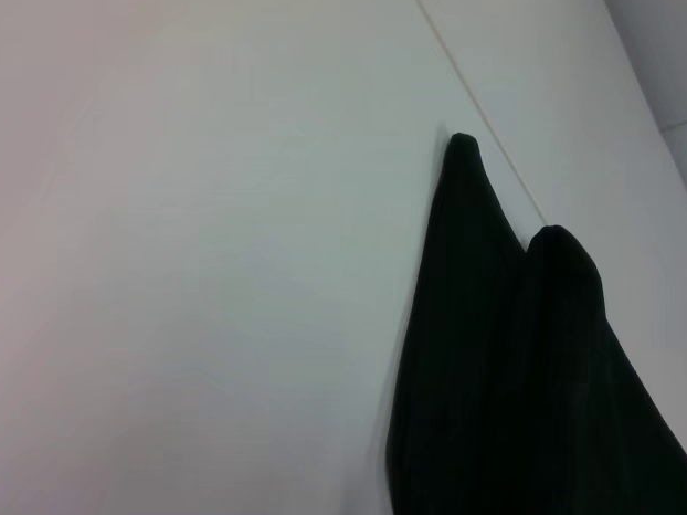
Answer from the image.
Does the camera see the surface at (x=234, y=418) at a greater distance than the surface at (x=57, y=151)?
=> yes
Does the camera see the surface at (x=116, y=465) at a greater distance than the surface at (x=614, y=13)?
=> no
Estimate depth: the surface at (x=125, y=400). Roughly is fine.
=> 13 centimetres
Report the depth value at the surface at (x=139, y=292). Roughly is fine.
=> 14 centimetres
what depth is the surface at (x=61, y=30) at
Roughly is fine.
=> 14 centimetres
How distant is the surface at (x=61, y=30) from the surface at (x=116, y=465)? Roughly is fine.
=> 9 centimetres
